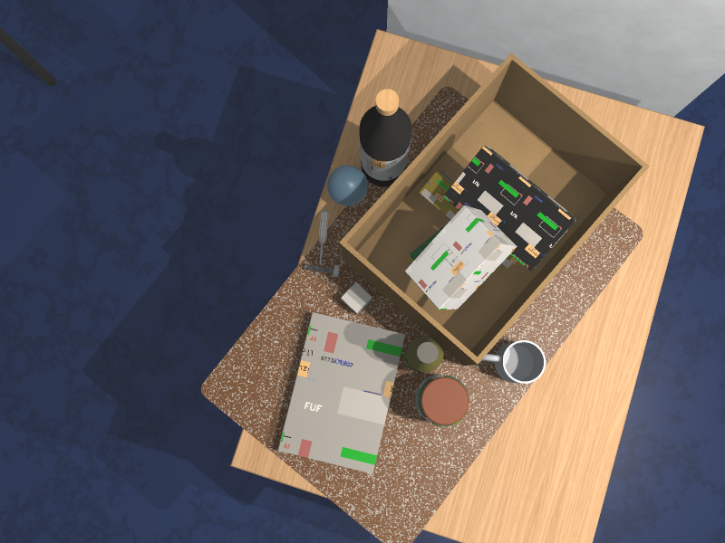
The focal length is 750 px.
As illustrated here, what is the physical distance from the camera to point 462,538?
118.3 centimetres

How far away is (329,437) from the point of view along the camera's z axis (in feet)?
3.87

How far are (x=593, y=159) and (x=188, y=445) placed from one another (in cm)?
138.7

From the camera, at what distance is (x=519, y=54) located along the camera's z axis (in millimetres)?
1453

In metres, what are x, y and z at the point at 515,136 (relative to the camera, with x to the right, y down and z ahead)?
(0.257, -0.228, 1.267)

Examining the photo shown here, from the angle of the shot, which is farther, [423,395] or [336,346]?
[336,346]

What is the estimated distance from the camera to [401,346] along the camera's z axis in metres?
1.20

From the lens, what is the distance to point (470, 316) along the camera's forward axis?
4.025 ft

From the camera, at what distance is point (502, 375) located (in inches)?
46.64

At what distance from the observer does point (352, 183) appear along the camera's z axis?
1196 millimetres

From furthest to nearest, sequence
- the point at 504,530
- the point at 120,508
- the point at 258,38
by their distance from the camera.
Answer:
the point at 258,38, the point at 120,508, the point at 504,530

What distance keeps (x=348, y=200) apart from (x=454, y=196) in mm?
181

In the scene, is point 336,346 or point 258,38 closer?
point 336,346

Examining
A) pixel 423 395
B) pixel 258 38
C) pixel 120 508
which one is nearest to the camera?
pixel 423 395

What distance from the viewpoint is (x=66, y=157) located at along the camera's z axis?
7.177ft

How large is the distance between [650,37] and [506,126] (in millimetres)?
277

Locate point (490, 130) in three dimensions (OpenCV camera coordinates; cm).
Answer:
(21.6, -23.7, 126.9)

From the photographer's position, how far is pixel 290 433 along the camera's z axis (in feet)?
3.87

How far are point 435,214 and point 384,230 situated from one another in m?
0.09

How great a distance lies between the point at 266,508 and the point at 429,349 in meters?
1.17

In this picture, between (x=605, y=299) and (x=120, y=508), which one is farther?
(x=120, y=508)

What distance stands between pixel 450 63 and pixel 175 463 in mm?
1350

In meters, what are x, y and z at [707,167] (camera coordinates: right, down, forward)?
(0.988, -0.297, 2.160)
